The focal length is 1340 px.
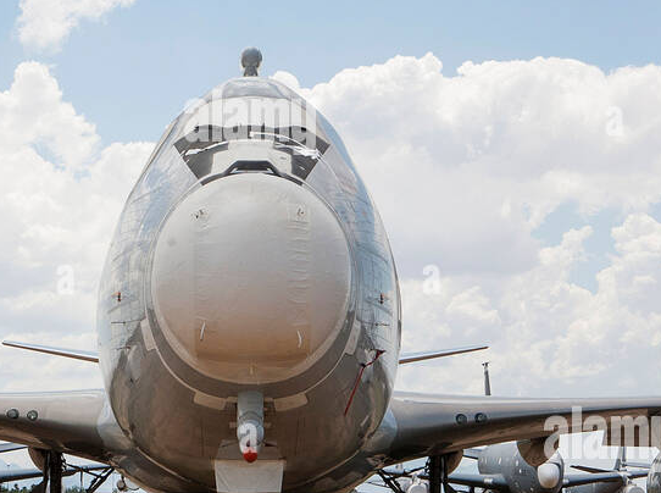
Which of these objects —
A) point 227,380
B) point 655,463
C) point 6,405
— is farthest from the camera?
point 6,405

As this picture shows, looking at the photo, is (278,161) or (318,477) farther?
(318,477)

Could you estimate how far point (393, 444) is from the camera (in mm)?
19948

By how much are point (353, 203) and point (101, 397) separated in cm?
649

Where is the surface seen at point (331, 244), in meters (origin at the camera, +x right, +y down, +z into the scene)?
(0.00, -0.02, 12.94)

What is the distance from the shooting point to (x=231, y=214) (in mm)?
12608

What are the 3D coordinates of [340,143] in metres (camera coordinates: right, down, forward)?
(0.12, -1.25, 16.23)

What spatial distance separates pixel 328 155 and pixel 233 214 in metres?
2.79

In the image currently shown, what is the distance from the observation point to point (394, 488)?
2230 cm

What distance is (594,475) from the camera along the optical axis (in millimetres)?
77972

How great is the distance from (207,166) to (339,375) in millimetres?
2557

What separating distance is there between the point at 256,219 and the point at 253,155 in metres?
1.52

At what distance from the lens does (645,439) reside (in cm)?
1892

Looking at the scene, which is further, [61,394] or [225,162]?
[61,394]

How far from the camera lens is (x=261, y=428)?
13.5 metres

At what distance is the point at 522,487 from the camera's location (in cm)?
6870

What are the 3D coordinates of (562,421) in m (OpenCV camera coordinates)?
(3.41, 2.58, 20.21)

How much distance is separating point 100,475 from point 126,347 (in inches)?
499

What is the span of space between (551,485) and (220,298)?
171 feet

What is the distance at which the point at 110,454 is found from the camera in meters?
19.8

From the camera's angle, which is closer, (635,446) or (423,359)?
(635,446)

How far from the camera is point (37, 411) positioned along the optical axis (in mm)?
19609

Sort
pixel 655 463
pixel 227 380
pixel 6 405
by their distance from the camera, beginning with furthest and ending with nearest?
1. pixel 6 405
2. pixel 655 463
3. pixel 227 380
